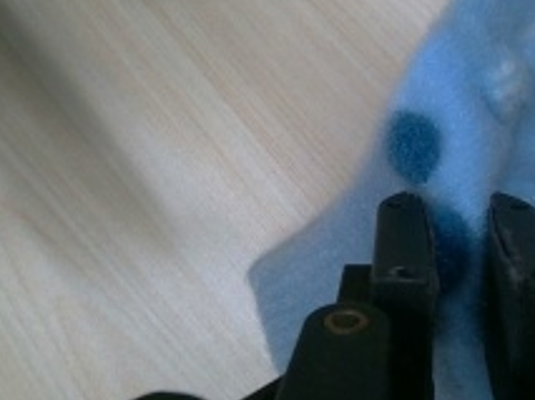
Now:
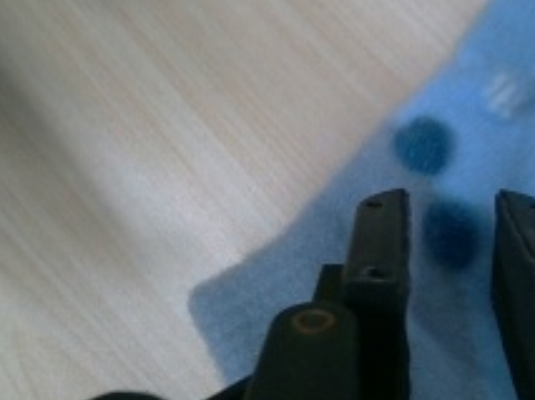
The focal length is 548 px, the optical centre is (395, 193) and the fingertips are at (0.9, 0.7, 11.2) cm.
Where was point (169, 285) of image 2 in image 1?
[200, 257]
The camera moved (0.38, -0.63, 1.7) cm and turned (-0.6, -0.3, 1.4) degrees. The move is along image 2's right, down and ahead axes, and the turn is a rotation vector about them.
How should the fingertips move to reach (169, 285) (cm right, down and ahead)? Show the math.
In image 1: (200, 257)
Lens distortion: small
Corrected for the turn = (200, 257) rotated by (0.6, 0.3, -1.4) degrees = (205, 256)
Disparity in x = 205 − 169 = 36 px
Pixels from centre = 205 − 395 = -190 px
Depth = (focal length × move right − pixels from centre × move ahead) / disparity = (548 × 0.38 − (-190) × 1.7) / 36 = (208.24 − (-323)) / 36 = 531.24 / 36 = 14.8 cm
Right of the camera = (x − centre x) × depth / focal length = (169 − 395) × 14.8 / 548 = -6.1 cm
Down from the camera = (y − centre y) × depth / focal length = (285 − 193) × 14.8 / 548 = 2.5 cm
Offset = (right, down, depth) − fingertips = (-6.1, 2.5, 14.8) − (0.9, 0.7, 11.2) = (-7.0, 1.8, 3.6) cm
If I closed now, would that point be between the fingertips? no
